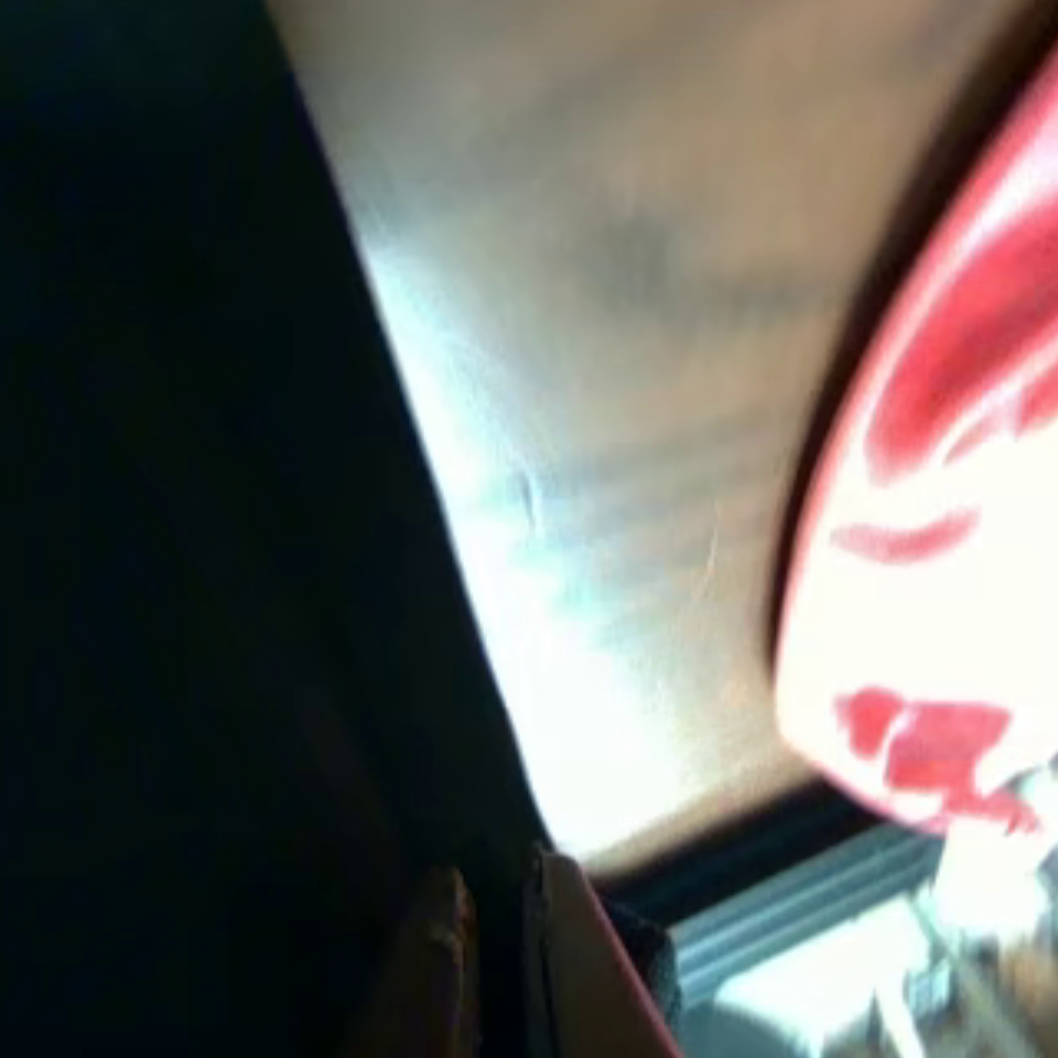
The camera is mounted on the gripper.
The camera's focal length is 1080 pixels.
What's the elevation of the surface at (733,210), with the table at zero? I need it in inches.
0.0 inches

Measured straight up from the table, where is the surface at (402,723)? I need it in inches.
1.0 inches

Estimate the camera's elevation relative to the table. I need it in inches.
5.4 inches

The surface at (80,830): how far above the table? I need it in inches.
0.9 inches

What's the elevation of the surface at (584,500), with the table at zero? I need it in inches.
0.0 inches

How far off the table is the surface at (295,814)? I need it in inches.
1.2 inches

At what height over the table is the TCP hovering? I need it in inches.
3.7 inches

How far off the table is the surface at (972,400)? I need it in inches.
0.7 inches

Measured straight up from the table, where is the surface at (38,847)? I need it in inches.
0.9 inches

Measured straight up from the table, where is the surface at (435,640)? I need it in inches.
0.7 inches

